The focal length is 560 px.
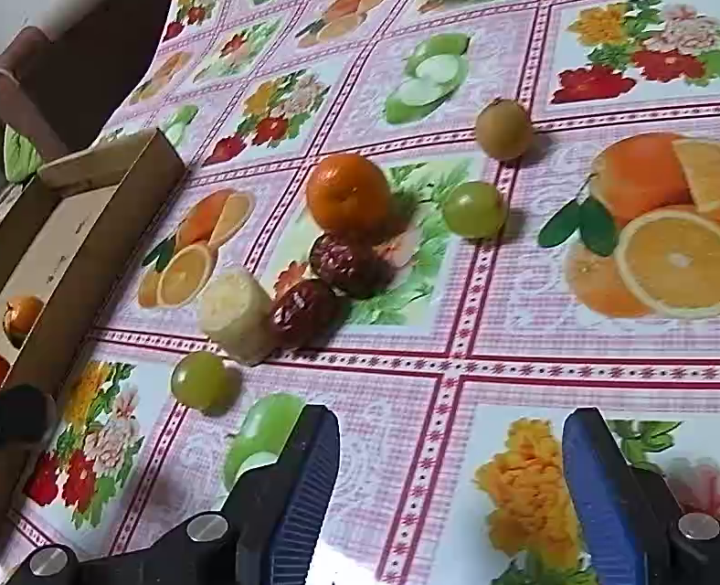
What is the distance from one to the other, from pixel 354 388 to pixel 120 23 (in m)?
1.640

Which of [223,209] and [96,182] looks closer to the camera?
[223,209]

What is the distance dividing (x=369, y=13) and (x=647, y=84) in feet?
0.866

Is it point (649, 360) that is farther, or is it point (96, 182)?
point (96, 182)

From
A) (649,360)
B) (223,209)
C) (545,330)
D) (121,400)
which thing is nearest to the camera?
(649,360)

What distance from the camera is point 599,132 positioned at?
21.8 cm

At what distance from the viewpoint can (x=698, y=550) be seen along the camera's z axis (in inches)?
2.53

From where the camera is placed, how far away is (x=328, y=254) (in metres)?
0.225

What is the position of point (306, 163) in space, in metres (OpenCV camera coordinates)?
(-0.031, -0.073, 0.315)

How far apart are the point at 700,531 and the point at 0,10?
11.123ft

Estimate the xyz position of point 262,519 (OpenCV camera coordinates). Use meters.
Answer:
(-0.016, 0.035, 0.083)

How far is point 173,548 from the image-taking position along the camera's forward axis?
0.246 feet

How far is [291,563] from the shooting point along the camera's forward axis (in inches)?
3.27

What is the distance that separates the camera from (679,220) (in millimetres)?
172

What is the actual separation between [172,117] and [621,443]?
1.499 feet

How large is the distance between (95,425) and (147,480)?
6.2cm

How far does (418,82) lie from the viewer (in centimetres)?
31.0

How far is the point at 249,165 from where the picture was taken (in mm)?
346

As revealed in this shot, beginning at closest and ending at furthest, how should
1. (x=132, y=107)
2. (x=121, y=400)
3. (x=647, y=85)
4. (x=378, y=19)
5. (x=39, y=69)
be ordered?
(x=647, y=85) → (x=121, y=400) → (x=378, y=19) → (x=132, y=107) → (x=39, y=69)

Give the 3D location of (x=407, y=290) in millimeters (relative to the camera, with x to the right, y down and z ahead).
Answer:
(18, -1, 217)

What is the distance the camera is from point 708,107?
7.66 inches

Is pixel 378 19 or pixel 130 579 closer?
pixel 130 579
